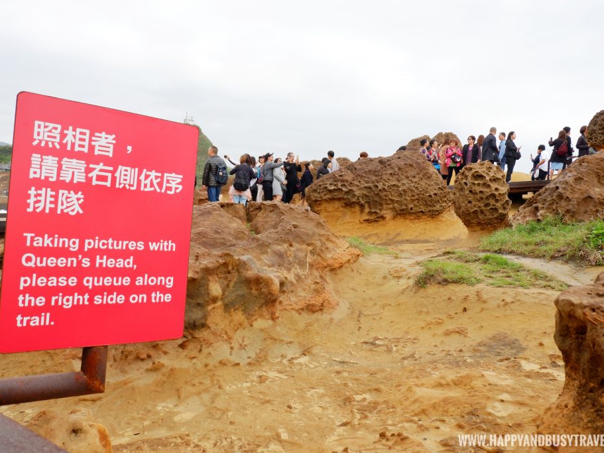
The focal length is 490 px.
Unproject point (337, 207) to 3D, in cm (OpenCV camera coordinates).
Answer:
(79, -42, 1067)

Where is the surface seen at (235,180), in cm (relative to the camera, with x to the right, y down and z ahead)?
(-116, -81, 854)

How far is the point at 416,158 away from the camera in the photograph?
11.3 m

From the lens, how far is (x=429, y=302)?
5.19 metres

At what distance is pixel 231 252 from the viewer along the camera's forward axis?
4708 mm

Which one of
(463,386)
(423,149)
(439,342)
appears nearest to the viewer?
(463,386)

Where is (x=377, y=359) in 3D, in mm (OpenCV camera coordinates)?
(657, 1151, 4217)

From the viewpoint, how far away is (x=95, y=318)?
179 cm

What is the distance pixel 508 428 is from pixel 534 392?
646 mm

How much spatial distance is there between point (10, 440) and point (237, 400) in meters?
2.45

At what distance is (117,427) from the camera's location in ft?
10.1

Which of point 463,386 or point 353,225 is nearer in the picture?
point 463,386

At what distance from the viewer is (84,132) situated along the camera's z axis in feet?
5.80

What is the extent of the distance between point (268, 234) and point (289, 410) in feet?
8.62

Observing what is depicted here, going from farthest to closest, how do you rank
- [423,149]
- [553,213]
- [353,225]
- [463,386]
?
[423,149], [353,225], [553,213], [463,386]

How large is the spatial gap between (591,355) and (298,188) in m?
10.2

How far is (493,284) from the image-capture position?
17.2 ft

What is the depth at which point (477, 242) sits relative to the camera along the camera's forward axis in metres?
8.40

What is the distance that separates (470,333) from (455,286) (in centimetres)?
92

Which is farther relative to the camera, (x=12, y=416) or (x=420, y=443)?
(x=12, y=416)

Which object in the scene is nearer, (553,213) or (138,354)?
(138,354)

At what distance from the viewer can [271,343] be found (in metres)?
4.35

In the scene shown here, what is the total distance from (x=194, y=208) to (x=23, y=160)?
4457mm
